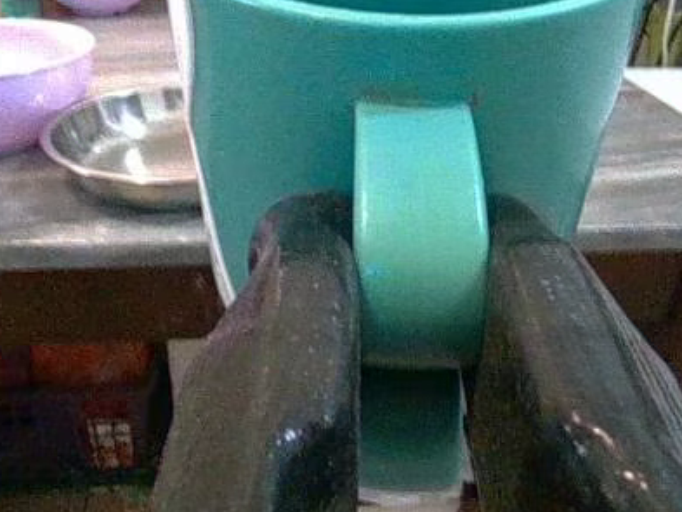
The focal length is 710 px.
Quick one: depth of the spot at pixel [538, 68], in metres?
Somewhere near 0.085 metres.
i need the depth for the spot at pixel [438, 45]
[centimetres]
The spot at pixel [438, 45] sits about 7.9 centimetres away.
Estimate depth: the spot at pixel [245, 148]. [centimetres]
It's roughly 10.1 centimetres from the lens.
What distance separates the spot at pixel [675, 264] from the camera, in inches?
Somewhere near 17.0 inches.
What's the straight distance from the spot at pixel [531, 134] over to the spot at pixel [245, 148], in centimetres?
My estimate is 4.0 centimetres.
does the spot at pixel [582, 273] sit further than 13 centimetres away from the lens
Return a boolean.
false
